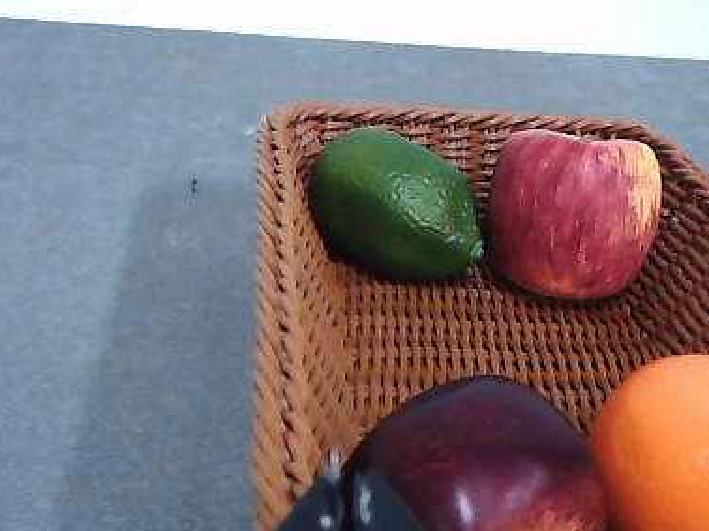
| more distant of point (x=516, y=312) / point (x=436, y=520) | Point (x=516, y=312). |
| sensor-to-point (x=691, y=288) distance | 35 cm. |
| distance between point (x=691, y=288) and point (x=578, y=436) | 15 cm. |
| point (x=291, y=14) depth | 70 cm. |
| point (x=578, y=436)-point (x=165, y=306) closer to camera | Point (x=578, y=436). |
